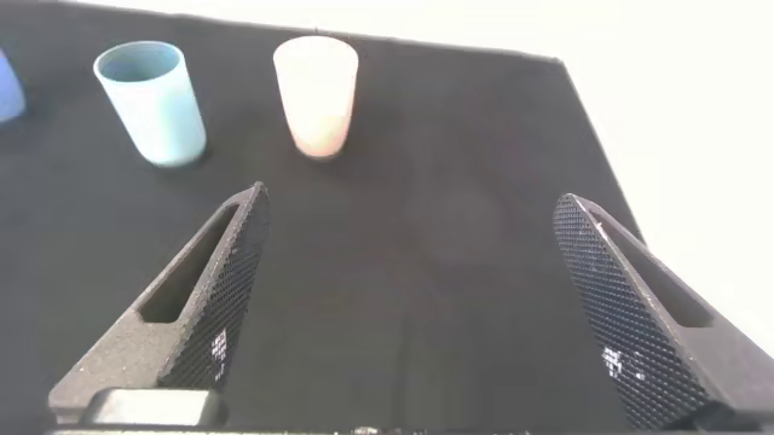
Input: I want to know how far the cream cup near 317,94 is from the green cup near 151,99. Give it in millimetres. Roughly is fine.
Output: Looks like 144 millimetres.
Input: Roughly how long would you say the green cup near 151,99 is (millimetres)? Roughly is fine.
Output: Around 118 millimetres, longest side.
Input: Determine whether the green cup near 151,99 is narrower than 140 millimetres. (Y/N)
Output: Y
